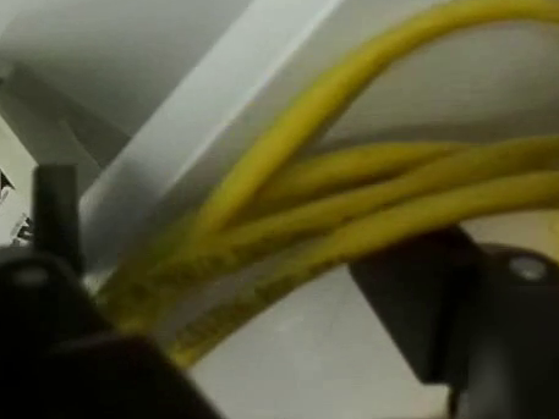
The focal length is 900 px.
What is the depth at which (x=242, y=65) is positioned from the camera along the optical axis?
16.6 centimetres

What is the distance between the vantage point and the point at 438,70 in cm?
17.3

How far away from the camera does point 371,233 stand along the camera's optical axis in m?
0.154

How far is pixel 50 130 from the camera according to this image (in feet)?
1.454

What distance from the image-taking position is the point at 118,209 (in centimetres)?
17.0

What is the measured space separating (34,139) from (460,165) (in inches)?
10.20

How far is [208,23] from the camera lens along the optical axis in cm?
50.3

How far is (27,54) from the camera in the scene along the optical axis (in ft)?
1.516

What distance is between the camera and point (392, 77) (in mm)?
169

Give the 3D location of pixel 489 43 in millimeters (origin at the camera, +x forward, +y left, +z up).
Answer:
(174, -37, 30)

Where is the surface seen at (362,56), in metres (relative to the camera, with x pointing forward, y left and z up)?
(0.162, -0.014, 0.027)

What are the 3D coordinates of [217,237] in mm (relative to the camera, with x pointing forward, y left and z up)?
(156, 11, -5)

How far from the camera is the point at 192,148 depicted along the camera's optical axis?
0.539 ft
